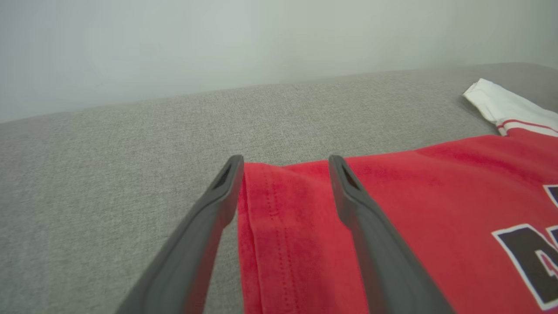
distance camera to the spot at (227, 274): 103 millimeters.
Distance (the spot at (77, 268), the spot at (463, 212)): 209 millimeters.
depth reading for the spot at (77, 268): 99 millimeters.
depth of the spot at (463, 212): 122 millimeters.
the spot at (374, 90) camera depth: 226 millimeters.
